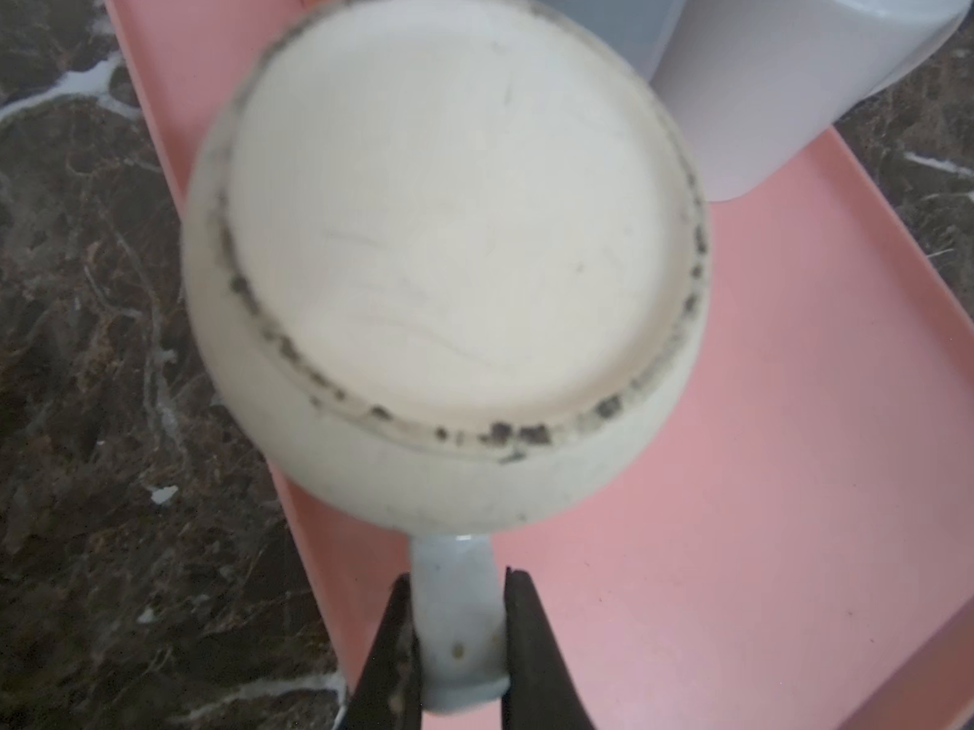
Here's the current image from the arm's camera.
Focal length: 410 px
- Please indicate whether the robot's gripper is to the left or right of the pink tray near [808, 572] in the image.
- Left
- Seen from the camera, does the pink tray near [808, 572] have to move closer or farther to get over to the cream mug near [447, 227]?
- Closer
- Consider the pink tray near [808, 572]. Is the cream mug to its right or its left in the image?
- Left
